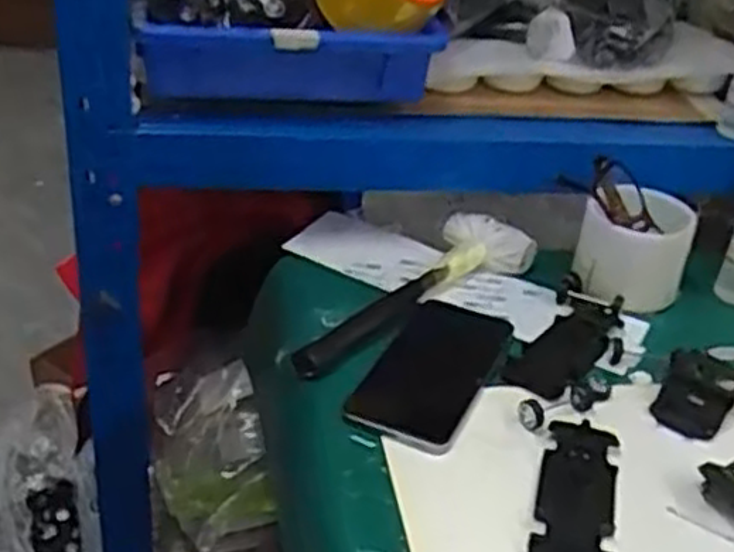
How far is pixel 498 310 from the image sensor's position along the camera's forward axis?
740mm

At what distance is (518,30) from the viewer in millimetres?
887

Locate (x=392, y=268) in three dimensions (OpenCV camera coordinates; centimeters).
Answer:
(2.1, -0.6, 77.8)

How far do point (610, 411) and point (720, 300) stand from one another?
8.83 inches

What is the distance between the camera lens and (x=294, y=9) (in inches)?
29.90

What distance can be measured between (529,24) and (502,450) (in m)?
0.449

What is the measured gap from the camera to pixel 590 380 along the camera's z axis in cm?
65.9

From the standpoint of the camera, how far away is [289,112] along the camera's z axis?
0.755 metres

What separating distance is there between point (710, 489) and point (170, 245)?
570mm

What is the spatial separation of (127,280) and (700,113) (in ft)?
1.784

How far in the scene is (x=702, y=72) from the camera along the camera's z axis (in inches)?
35.35

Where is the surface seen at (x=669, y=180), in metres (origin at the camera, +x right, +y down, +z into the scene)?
(0.275, -0.087, 0.842)

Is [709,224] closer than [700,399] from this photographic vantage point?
No

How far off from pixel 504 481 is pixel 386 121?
0.337 m

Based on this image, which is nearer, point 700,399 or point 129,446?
point 700,399

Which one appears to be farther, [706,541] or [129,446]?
[129,446]

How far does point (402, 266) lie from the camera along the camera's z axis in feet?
2.574

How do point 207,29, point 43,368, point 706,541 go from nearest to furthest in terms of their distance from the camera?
point 706,541
point 207,29
point 43,368

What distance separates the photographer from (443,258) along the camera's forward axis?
0.767m

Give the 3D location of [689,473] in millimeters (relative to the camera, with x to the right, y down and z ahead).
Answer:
(206, 126, 588)

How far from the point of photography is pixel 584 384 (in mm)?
650

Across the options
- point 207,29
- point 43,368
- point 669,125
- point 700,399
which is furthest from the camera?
point 43,368

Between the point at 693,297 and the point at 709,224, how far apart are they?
96 mm
